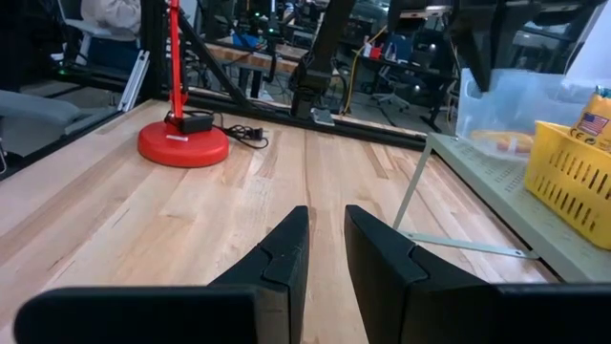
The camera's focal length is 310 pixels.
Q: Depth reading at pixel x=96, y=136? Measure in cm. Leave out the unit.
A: 51.0
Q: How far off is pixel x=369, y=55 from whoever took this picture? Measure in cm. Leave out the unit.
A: 407.1
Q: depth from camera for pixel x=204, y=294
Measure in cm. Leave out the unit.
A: 3.4
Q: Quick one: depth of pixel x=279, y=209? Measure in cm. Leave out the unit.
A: 43.8
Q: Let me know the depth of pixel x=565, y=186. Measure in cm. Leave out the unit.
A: 23.9
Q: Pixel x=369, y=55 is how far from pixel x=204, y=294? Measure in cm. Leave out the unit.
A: 439.5
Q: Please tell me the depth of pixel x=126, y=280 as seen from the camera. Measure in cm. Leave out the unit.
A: 28.4
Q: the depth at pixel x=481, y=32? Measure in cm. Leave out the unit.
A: 29.7
